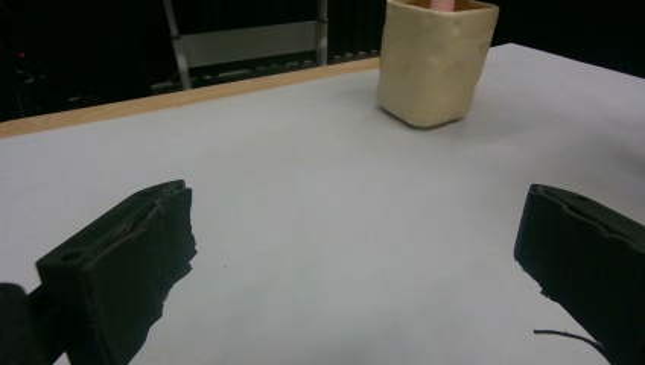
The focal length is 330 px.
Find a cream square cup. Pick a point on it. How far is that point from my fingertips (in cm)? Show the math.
Where the fingertips would meet: at (350, 204), depth ≈ 11.4 cm
Cream square cup: at (435, 46), depth ≈ 28.7 cm
Ahead = object depth - fingertip depth = 28.7 - 11.4 = 17.3 cm
Right of the fingertips ≈ 8.9 cm
Down from the fingertips ≈ -12.7 cm
Straight-line distance = √(ahead² + right² + down²) = √(17.3² + 8.9² + (-12.7)²) = 23.2 cm
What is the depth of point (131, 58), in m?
1.45
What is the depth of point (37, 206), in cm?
23.9
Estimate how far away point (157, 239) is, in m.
0.07
